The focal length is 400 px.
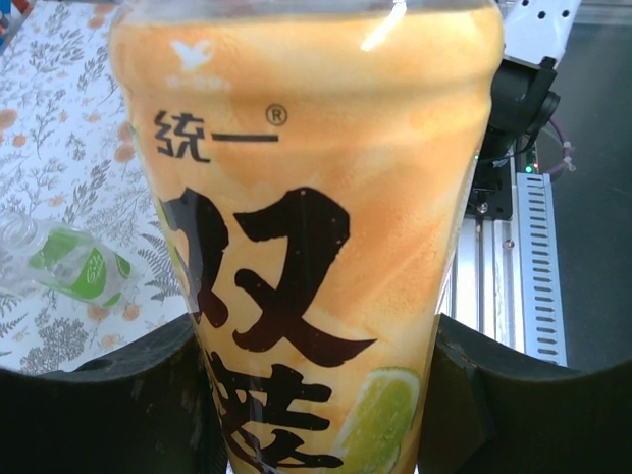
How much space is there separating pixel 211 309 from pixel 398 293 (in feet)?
0.112

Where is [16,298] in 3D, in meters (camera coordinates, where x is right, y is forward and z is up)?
(-0.350, 0.461, -0.072)

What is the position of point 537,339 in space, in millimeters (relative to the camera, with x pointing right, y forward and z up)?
(229, 408, -106)

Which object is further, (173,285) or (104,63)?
(104,63)

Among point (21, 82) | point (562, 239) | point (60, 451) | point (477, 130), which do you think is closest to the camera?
point (60, 451)

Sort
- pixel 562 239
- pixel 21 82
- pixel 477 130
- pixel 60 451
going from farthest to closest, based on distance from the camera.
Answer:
1. pixel 21 82
2. pixel 562 239
3. pixel 477 130
4. pixel 60 451

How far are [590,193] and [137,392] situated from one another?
1.822 ft

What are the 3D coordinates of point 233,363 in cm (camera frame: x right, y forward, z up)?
(-1.6, 7.8, -2.5)

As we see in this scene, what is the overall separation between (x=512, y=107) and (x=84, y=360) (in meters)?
0.510

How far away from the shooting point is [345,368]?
0.075 meters

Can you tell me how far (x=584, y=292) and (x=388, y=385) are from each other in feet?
1.453

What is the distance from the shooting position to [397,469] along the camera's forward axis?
97mm

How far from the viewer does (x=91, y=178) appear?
0.529 m

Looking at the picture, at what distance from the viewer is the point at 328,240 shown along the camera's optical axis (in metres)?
0.063

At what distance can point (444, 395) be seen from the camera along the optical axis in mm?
84

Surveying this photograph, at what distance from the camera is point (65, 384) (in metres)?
0.046

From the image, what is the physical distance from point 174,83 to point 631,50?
74.0 centimetres

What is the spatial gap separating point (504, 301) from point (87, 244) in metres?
0.425

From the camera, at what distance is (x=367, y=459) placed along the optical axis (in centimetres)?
8.9

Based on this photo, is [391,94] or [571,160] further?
[571,160]

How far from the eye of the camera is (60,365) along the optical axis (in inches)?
16.71

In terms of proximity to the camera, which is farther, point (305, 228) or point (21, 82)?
point (21, 82)

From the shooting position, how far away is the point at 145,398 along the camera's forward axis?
0.063 m
